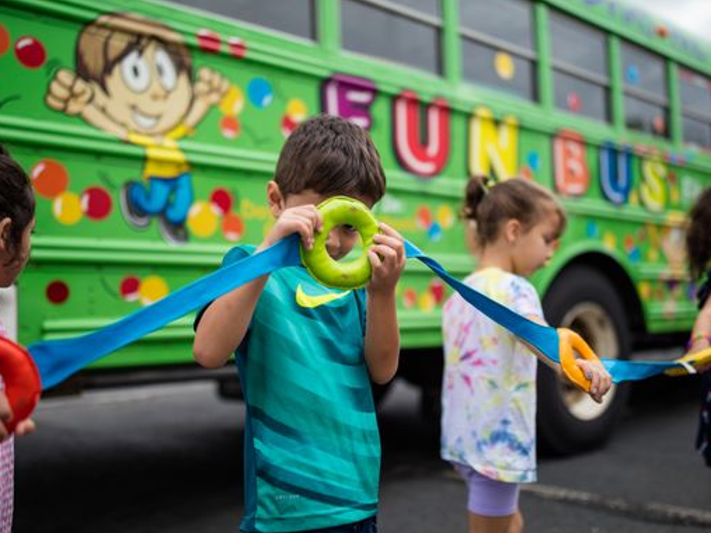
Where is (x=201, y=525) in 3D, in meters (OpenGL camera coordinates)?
(-0.60, -1.01, -2.85)

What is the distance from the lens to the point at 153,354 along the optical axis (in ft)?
8.00

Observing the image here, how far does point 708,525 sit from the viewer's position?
2750mm

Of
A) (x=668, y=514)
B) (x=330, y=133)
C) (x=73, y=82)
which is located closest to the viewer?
(x=330, y=133)

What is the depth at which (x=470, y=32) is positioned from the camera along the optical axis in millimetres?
3618

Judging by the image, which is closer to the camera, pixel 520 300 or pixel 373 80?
pixel 520 300

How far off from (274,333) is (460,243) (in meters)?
2.21

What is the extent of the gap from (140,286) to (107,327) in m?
1.49

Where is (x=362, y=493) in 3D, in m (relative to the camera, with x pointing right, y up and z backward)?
(0.01, -0.40, -1.29)

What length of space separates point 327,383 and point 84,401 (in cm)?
544

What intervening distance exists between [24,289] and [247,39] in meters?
1.22

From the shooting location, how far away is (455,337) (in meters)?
2.10

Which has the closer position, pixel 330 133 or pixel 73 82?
pixel 330 133

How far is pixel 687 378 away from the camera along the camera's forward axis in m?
6.77

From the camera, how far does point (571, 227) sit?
155 inches

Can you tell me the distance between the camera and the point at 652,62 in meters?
4.79

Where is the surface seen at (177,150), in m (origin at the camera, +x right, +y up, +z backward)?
(-0.61, 0.40, -2.50)

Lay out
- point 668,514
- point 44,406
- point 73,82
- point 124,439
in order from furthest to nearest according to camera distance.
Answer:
point 44,406, point 124,439, point 668,514, point 73,82

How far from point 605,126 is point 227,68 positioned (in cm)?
259

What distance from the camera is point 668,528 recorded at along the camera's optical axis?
2.74 metres

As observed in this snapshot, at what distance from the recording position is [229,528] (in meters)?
2.81

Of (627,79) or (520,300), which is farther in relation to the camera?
(627,79)

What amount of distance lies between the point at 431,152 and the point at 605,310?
58.3 inches
